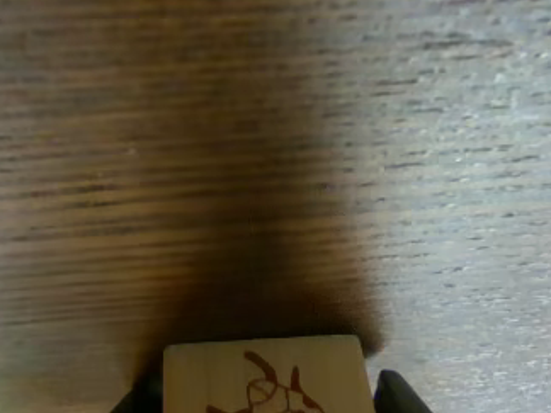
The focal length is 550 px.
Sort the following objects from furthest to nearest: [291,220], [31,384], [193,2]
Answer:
[31,384] → [291,220] → [193,2]

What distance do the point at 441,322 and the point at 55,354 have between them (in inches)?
2.38

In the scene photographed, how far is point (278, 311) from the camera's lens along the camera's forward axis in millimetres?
81

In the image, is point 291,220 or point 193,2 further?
point 291,220

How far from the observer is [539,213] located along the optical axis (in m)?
0.071

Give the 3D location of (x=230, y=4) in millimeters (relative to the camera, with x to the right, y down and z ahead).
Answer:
(-4, -16, 44)

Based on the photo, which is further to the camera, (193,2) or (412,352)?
(412,352)

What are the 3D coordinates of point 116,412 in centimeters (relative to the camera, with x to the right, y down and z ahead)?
(-2.4, 3.1, 8.0)

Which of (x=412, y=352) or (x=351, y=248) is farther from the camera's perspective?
(x=412, y=352)

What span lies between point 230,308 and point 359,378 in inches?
0.89

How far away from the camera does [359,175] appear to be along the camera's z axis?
0.200 ft

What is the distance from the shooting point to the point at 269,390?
8.0cm

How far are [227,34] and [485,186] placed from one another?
0.120 feet

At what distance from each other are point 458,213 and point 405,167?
0.012 metres

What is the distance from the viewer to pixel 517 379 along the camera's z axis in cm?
11.5

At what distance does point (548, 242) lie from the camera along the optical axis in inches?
3.02

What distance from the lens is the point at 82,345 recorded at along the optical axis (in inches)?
3.14

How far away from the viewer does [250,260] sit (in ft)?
0.230

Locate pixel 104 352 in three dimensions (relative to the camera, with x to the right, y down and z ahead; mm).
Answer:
(-26, 22, 82)

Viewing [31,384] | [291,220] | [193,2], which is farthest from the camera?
[31,384]

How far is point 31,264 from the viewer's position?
0.210 feet
